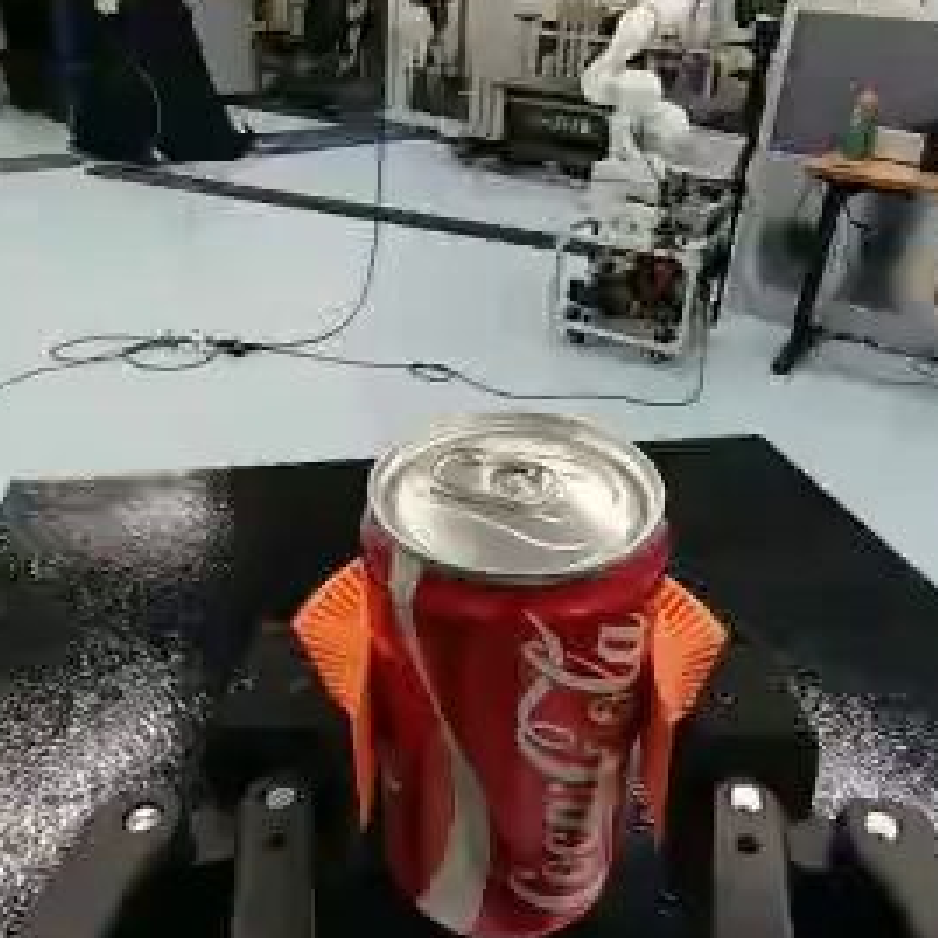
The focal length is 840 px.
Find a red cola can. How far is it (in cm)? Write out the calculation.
Position in the image: (512, 526)
Edge pixels: (372, 677), (645, 677)
Apparent span = 645 - 372 = 273 px
Actual span: about 5.1 cm
Depth = focal length * actual span / apparent span = 840 * 5.1 / 273 = 15.7 cm
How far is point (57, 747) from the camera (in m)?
0.323
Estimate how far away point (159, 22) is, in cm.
480.2
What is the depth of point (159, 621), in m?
0.388
